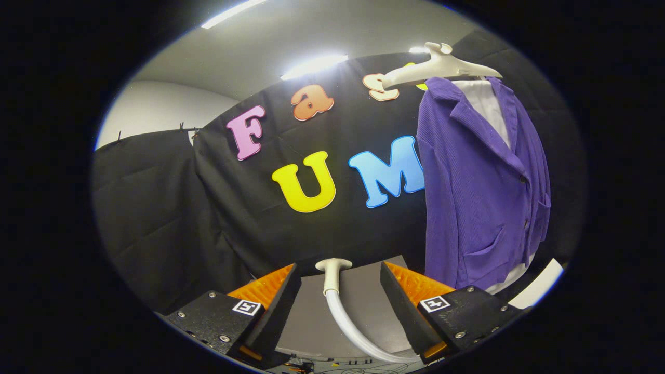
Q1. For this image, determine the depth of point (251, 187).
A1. about 31.3 inches

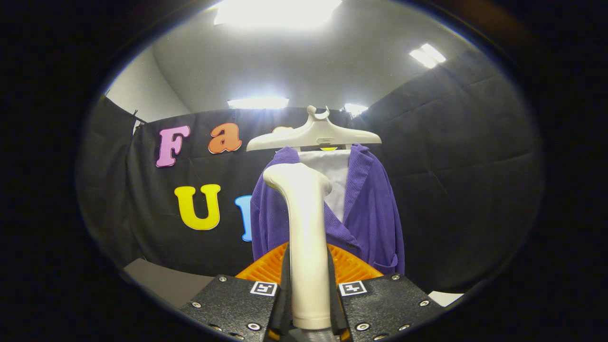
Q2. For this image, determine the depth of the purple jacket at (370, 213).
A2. about 13.5 inches

